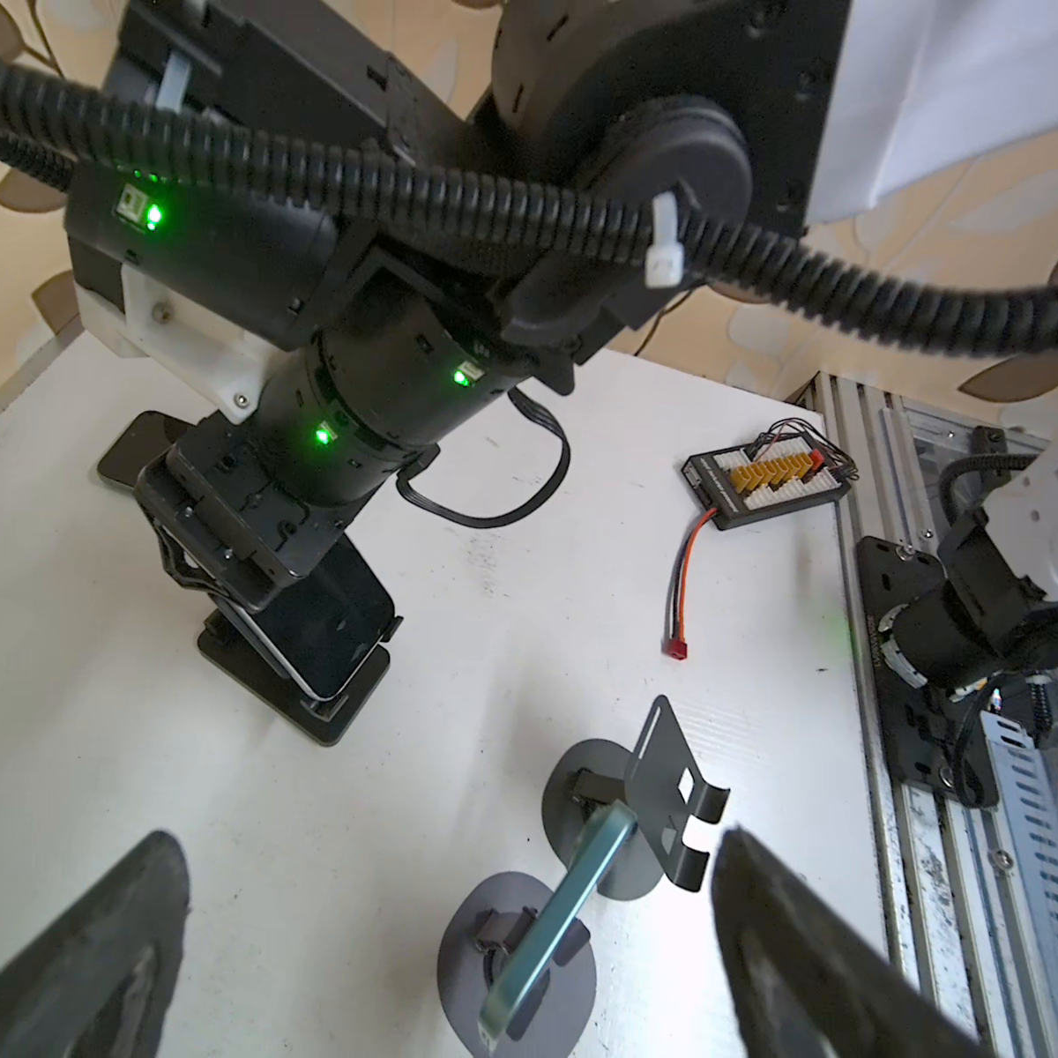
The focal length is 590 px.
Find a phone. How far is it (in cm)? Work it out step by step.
Location: (152, 431)
Edges: (107, 482), (168, 416)
Apparent size = √((168 − 107)² + (482 − 416)²) = 90 px
Actual size ≈ 6.8 cm
Depth = focal length × actual size ÷ apparent size = 590 × 6.8 ÷ 90 = 44.6 cm
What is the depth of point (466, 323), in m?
0.170
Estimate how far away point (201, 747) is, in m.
0.359
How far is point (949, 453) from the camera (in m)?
0.597
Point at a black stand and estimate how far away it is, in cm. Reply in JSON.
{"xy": [922, 721], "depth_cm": 41.4}
